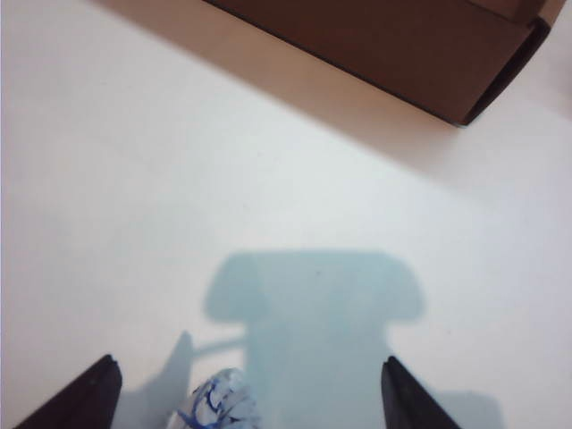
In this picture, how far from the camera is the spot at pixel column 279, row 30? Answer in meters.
0.192 meters
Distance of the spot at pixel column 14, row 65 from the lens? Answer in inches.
7.6 inches
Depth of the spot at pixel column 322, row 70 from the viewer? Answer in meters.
0.193 meters
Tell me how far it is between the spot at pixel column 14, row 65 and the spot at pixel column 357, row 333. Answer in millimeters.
200 millimeters
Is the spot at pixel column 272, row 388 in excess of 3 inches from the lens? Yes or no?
Yes
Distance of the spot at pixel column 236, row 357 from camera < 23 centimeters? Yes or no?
Yes
